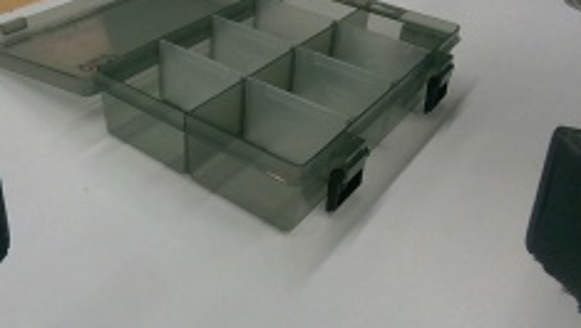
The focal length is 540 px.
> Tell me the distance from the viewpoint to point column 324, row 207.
Approx. 274 millimeters.
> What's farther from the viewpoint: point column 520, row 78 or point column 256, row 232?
Point column 520, row 78.
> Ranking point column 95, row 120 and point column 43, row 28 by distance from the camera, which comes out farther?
Point column 43, row 28.
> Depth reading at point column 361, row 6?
Approx. 390 millimeters.
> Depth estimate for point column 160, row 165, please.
Approx. 284 millimeters.
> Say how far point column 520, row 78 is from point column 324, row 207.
Approx. 217 millimeters.
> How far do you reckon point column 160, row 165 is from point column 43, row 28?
Approx. 184 millimeters.
